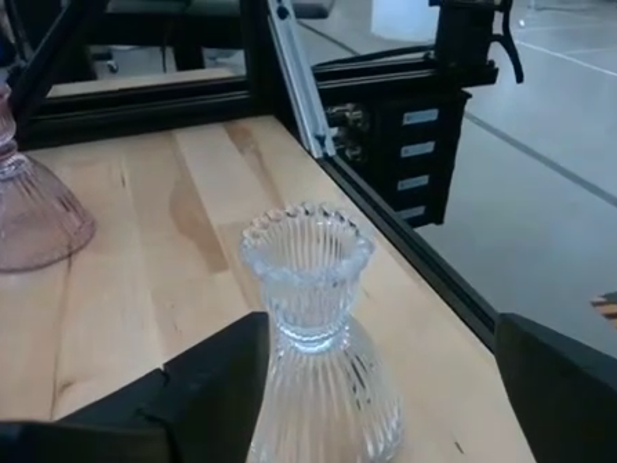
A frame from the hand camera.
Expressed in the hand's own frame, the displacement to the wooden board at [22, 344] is 16 cm left, 6 cm down and 9 cm forward.
